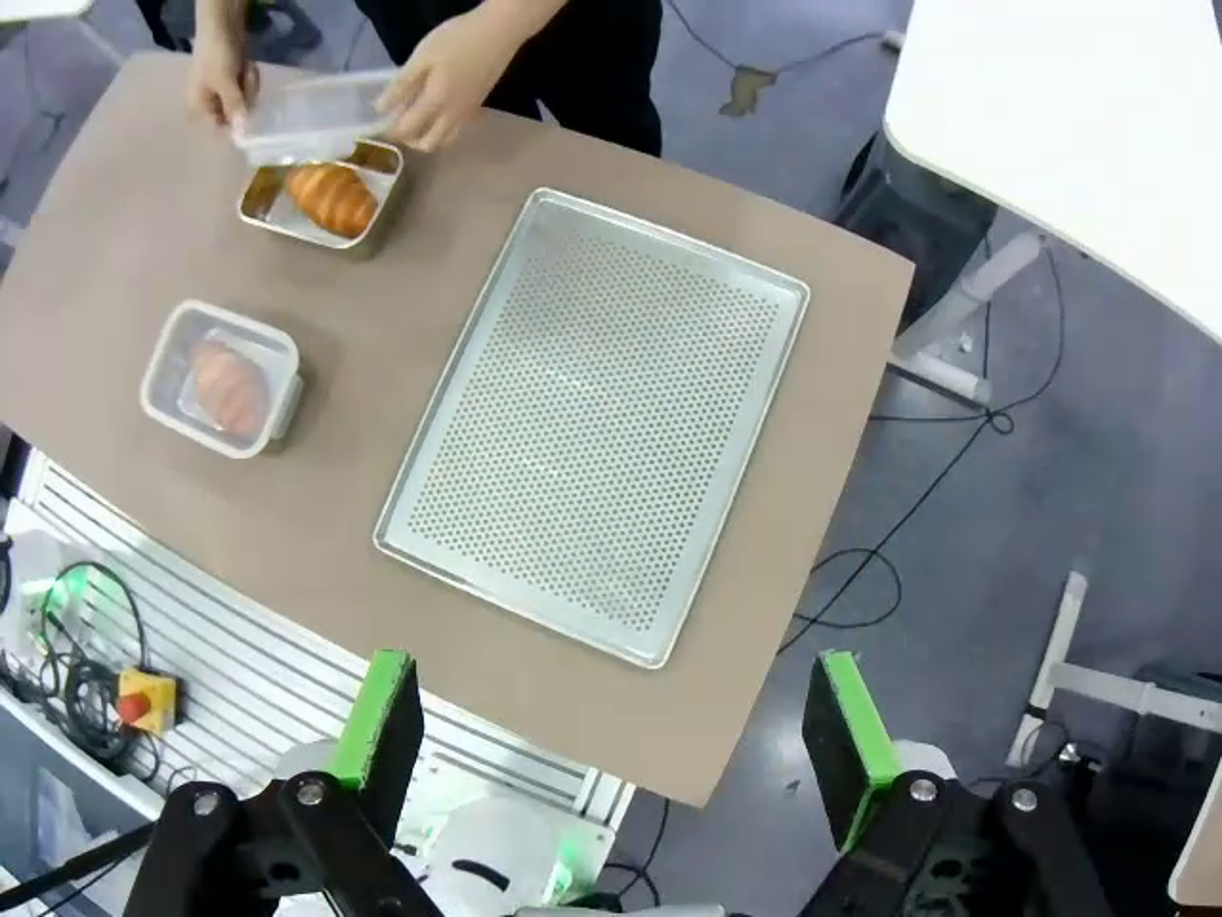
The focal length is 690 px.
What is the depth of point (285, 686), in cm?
78.1
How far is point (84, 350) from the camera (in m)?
0.708
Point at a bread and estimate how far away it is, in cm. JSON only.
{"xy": [335, 197], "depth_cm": 66.2}
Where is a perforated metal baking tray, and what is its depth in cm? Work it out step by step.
Position in the image: (592, 421)
Edges: (515, 611), (670, 231)
Apparent span = √((670 − 515)² + (611 − 231)²) = 410 px
Actual span ≈ 40.9 cm
Depth = focal length × actual span / apparent span = 690 × 40.9 / 410 = 68.8 cm
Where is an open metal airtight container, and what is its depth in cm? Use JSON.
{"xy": [268, 209], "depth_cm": 70.6}
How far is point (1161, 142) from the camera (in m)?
0.686
